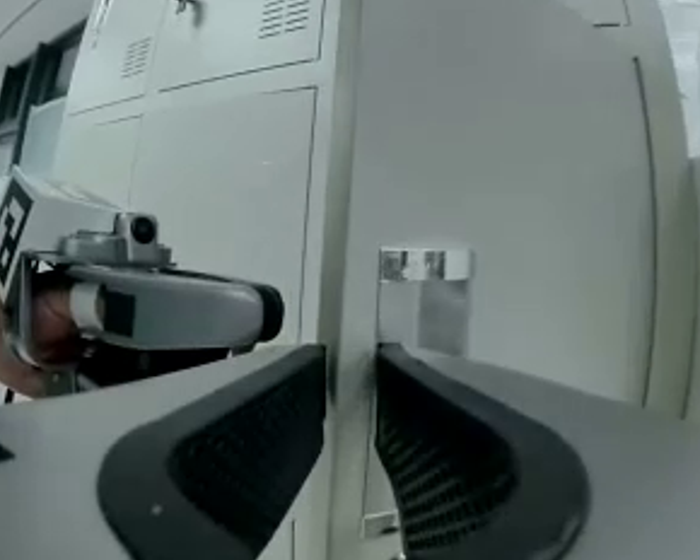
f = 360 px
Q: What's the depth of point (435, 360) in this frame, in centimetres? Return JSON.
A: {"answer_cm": 10.8}
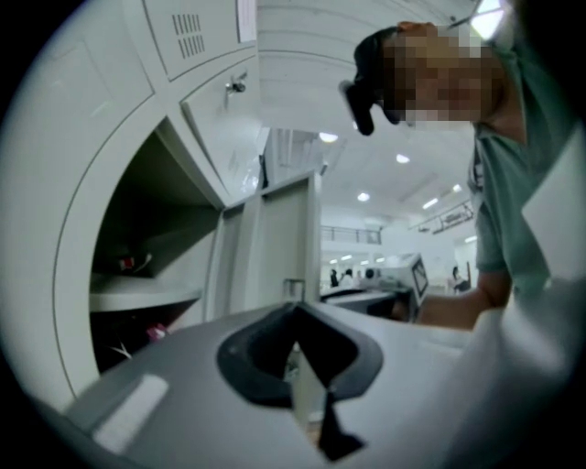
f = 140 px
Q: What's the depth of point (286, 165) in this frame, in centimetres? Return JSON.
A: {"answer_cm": 450.6}
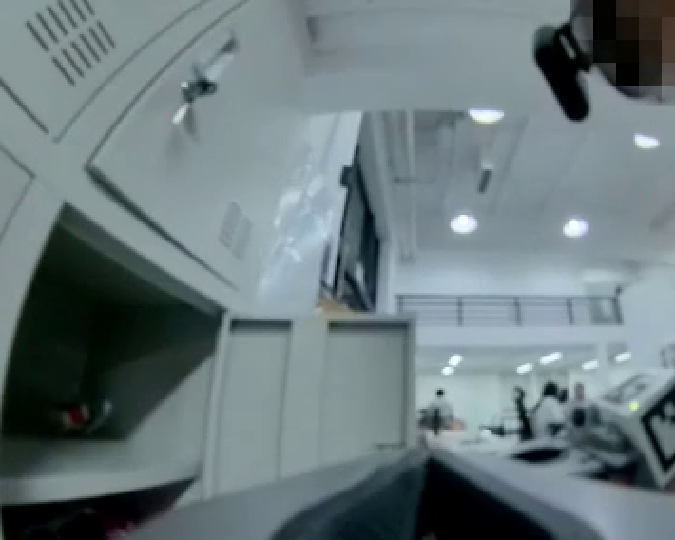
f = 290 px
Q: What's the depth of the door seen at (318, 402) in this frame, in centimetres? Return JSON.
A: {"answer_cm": 31.8}
